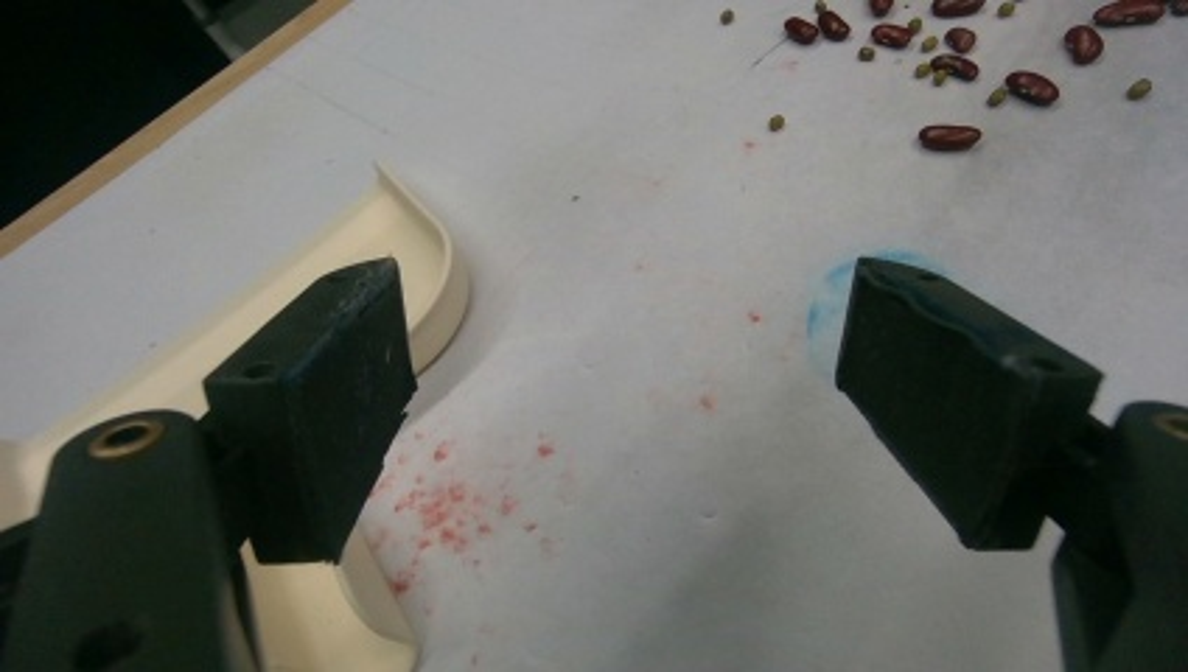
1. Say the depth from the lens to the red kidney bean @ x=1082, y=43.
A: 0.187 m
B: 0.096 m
A
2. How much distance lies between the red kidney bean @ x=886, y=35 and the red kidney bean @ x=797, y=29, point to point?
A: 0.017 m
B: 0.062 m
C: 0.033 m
C
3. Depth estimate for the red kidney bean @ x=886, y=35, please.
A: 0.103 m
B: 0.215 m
B
